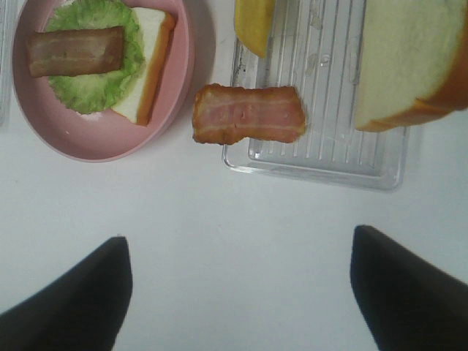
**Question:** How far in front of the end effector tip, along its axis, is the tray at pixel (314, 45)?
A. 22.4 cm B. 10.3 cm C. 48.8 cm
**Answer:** A

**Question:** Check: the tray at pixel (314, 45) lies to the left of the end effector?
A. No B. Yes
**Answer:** A

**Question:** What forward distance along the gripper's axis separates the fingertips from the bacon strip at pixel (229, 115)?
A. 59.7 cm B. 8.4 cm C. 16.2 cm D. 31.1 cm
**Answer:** C

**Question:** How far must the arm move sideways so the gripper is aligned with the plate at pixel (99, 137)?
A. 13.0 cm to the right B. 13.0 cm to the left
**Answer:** B

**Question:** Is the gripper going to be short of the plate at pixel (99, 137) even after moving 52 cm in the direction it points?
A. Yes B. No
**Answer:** B

